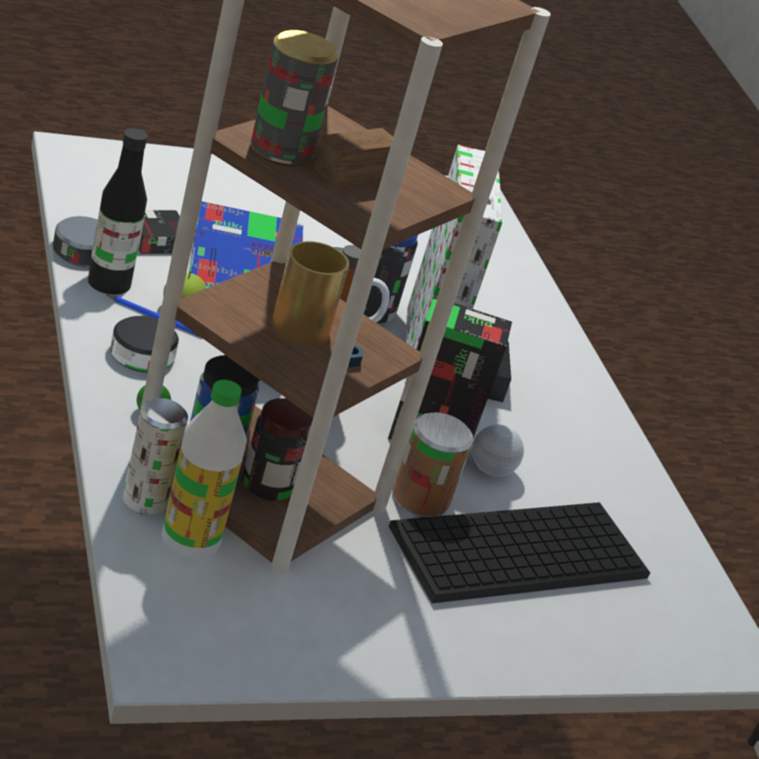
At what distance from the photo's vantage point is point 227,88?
190.10 inches

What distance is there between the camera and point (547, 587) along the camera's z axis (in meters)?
1.80

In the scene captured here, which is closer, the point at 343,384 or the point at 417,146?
the point at 343,384

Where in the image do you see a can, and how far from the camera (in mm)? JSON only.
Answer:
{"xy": [294, 98], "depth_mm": 1506}

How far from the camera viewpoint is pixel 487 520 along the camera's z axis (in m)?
1.86

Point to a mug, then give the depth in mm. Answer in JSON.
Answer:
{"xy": [310, 293], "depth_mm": 1641}

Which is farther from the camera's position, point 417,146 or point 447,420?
point 417,146

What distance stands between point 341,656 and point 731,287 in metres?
3.21

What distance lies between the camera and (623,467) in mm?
2048

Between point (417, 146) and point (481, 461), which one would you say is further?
point (417, 146)

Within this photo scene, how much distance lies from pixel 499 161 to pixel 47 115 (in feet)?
10.03

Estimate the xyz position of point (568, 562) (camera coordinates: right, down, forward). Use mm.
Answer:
(226, 220, 1831)

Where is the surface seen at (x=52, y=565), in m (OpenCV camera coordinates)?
(-0.628, 0.357, 2.933)

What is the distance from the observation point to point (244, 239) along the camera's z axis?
2255mm

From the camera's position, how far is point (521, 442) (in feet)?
6.35

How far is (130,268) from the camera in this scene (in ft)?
6.78

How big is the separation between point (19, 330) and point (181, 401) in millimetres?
1704

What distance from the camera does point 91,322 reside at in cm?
201.0

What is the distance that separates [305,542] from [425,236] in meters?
0.82
